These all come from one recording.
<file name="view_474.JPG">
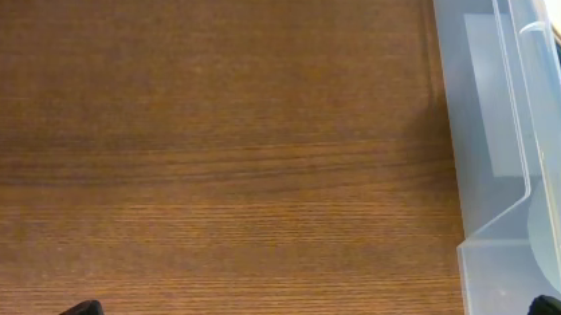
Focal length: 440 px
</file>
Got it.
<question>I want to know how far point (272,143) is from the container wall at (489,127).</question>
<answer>0.15 meters</answer>
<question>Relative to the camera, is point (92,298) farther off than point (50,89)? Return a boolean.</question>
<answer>false</answer>
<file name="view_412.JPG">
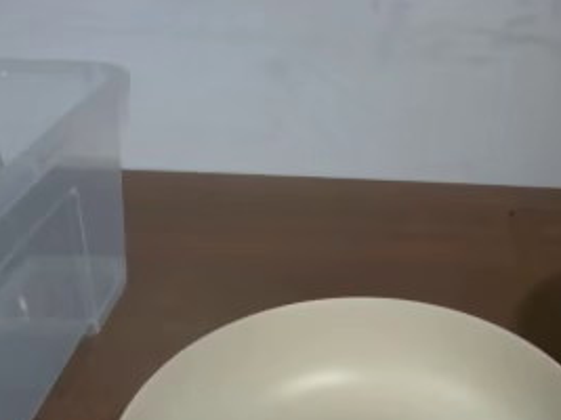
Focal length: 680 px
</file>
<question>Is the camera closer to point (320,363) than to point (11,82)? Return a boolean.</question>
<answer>true</answer>
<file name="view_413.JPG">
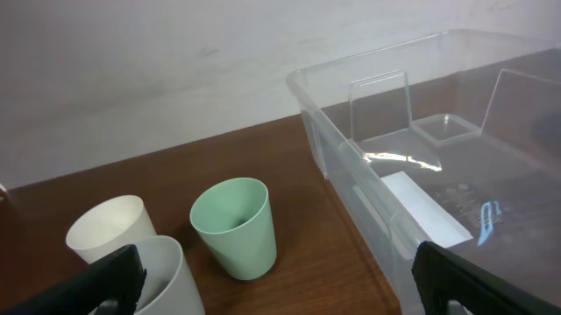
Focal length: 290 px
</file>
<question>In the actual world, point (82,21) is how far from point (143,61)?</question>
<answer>0.11 meters</answer>
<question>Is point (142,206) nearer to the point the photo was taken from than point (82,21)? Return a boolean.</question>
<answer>true</answer>
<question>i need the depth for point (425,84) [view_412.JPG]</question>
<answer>0.59 meters</answer>
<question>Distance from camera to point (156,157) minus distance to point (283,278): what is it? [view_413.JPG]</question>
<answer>0.32 meters</answer>
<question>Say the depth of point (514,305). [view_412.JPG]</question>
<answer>0.43 meters</answer>
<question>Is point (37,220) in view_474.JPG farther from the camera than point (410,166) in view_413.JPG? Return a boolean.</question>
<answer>false</answer>
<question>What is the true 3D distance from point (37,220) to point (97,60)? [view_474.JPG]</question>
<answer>0.11 meters</answer>
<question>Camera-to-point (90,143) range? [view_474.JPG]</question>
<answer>0.29 meters</answer>
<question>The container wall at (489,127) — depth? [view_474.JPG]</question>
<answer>0.29 meters</answer>
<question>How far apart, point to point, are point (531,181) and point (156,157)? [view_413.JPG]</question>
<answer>0.62 meters</answer>
